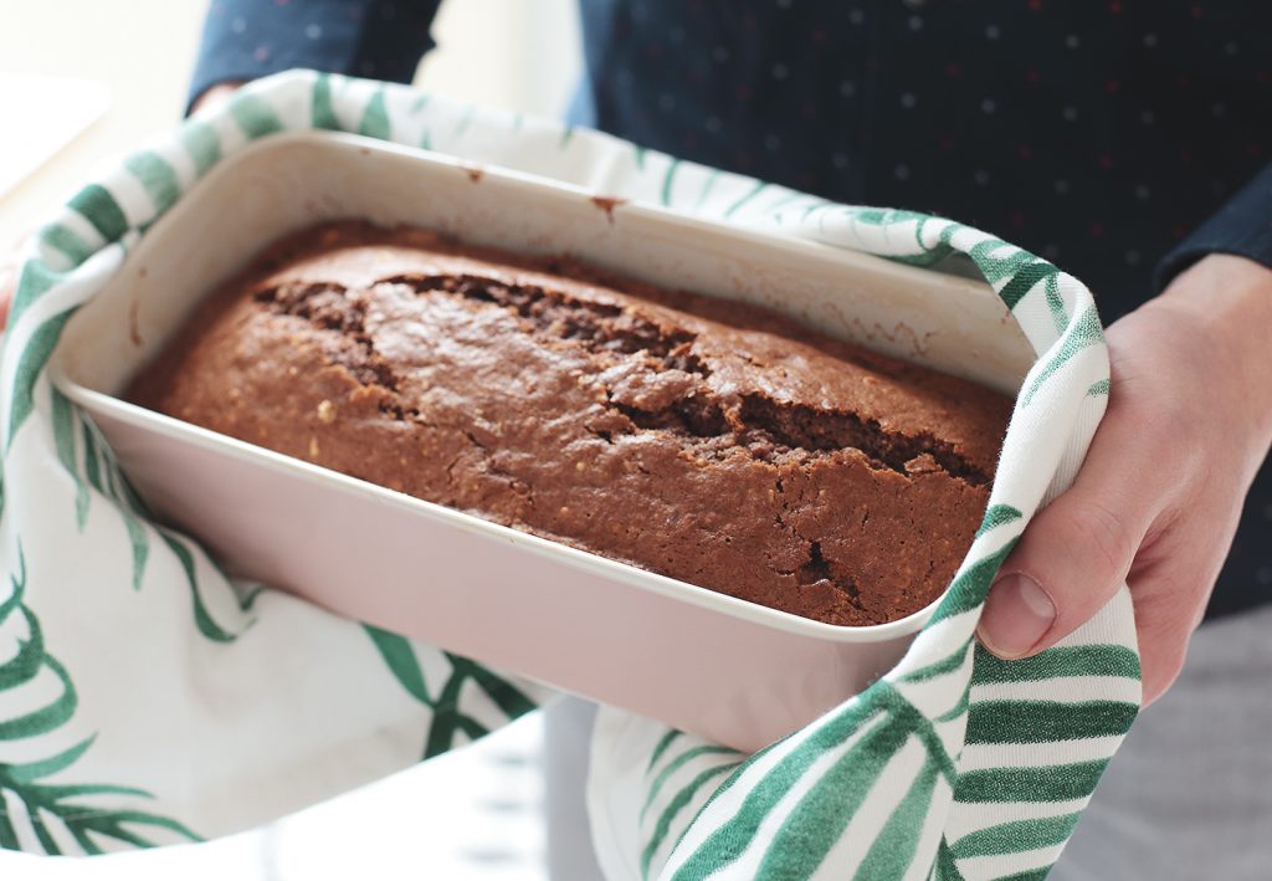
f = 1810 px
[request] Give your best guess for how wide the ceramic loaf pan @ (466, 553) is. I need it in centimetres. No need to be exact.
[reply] Looks like 13 cm.
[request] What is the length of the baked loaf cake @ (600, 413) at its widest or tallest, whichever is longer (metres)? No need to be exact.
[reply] 0.22 m.
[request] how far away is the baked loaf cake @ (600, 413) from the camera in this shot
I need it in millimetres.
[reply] About 490 mm.
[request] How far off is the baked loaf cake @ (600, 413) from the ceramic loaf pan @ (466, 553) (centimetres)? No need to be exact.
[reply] About 6 cm apart.
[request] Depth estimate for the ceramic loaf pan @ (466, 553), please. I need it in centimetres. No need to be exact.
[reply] It's 46 cm away.
